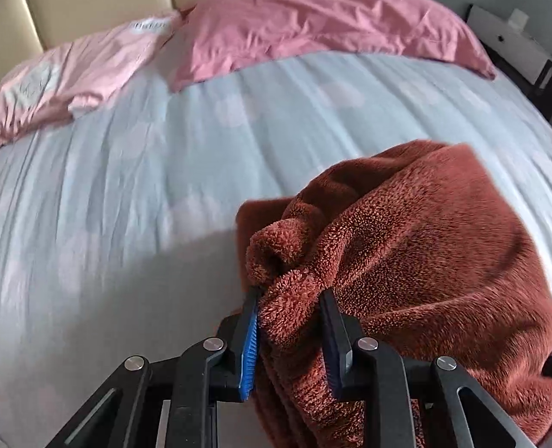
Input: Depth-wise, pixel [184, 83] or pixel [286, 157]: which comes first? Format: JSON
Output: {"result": "pixel [286, 157]"}
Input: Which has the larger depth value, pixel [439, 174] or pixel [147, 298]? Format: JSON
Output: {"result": "pixel [147, 298]"}
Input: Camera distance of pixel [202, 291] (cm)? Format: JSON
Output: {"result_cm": 22}
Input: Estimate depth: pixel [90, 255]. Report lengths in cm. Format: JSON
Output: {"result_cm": 24}
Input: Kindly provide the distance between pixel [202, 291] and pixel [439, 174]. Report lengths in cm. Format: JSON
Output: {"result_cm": 20}
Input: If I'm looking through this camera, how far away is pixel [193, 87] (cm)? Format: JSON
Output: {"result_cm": 37}
